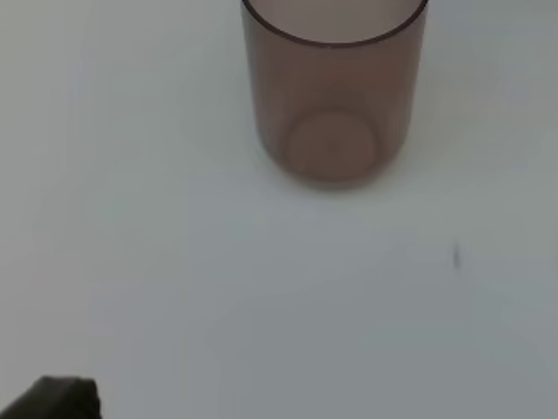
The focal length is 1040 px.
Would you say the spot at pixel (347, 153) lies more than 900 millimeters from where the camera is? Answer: No
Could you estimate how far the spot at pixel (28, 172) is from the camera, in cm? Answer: 45.5 centimeters
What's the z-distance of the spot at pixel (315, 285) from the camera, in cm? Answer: 41.9 centimeters
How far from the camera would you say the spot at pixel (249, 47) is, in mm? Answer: 388 millimeters
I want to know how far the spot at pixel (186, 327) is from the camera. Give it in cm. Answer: 41.3 centimeters
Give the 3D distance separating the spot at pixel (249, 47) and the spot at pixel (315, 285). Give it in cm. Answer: 10.0 centimeters
